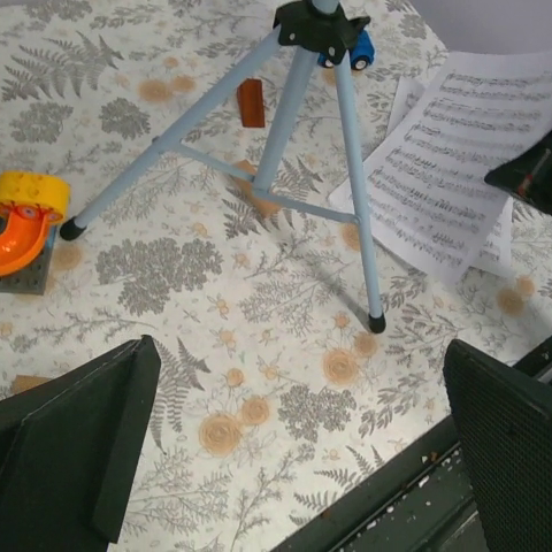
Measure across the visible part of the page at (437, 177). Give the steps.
Physical size ≈ 30.0 cm
Endpoints: (396, 254), (505, 55)
Apparent size = √((505 - 396)² + (254 - 55)²) = 227 px
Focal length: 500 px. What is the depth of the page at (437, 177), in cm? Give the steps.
Distance from the camera = focal length × physical size / apparent size = 500 × 30.0 / 227 = 66.1 cm
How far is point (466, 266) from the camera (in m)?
0.590
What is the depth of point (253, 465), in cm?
47.3
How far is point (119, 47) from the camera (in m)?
0.636
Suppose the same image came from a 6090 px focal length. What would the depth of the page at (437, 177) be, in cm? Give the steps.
Distance from the camera = focal length × physical size / apparent size = 6090 × 30.0 / 227 = 804.8 cm
